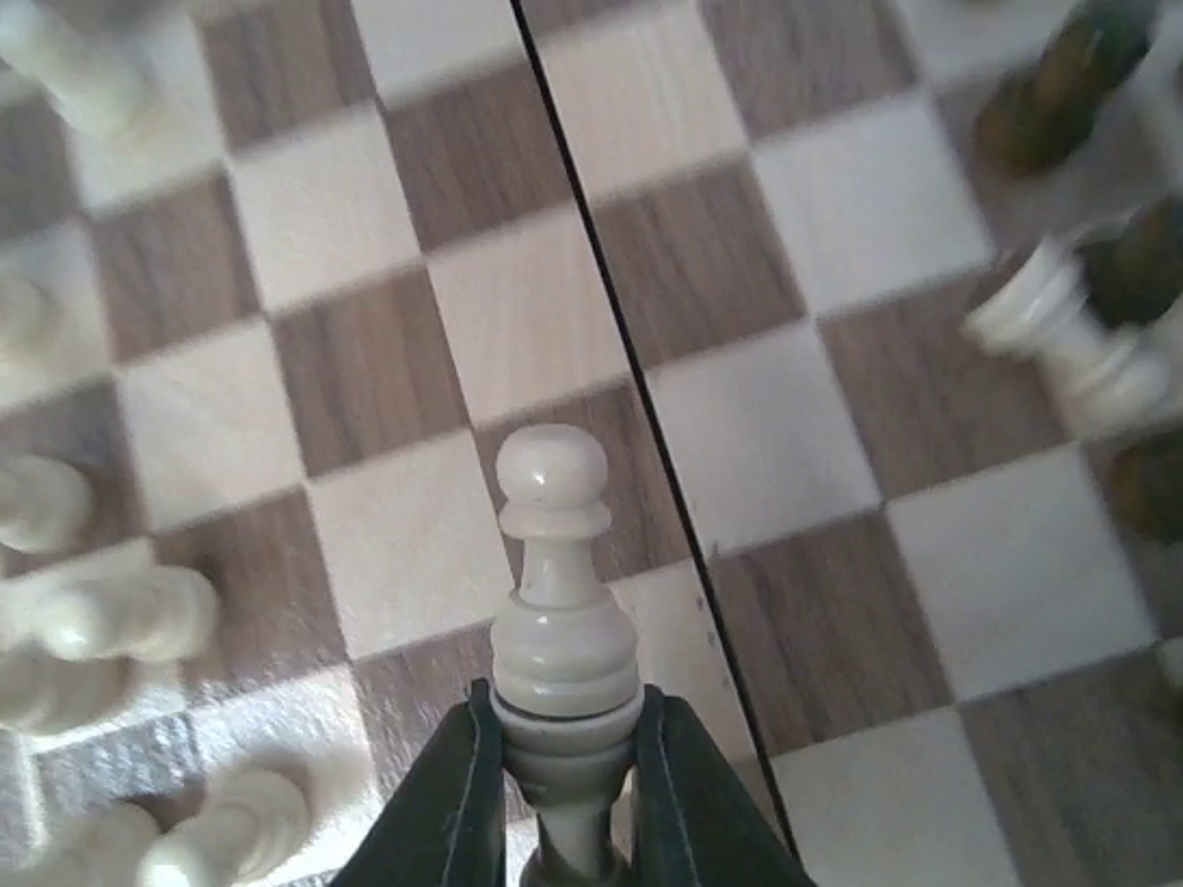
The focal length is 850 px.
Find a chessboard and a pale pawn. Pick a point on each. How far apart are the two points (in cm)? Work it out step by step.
Chessboard: pixel (647, 189), depth ≈ 14.0 cm
Pale pawn: pixel (249, 829), depth ≈ 12.2 cm
Offset in the image plane ≈ 11.5 cm
Depth offset = 14.0 - 12.2 = 1.8 cm
Straight-line distance = √(offset in the image plane² + depth offset²) = √(11.5² + 1.8²) = 11.6 cm
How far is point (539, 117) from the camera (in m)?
0.144
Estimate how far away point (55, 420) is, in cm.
15.1
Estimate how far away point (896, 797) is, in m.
0.122
